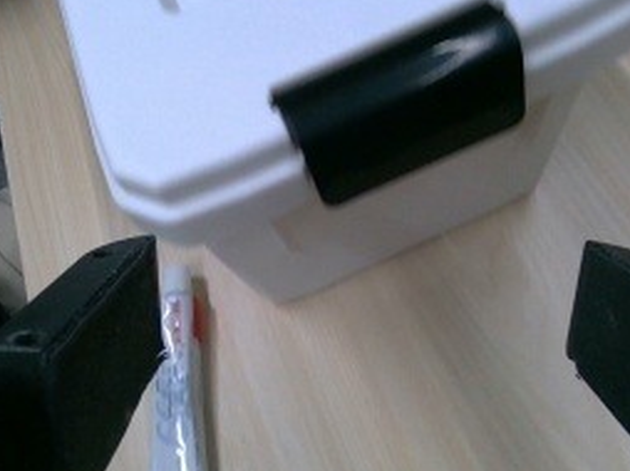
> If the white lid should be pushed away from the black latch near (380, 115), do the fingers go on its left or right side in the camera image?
right
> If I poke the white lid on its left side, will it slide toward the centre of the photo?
yes
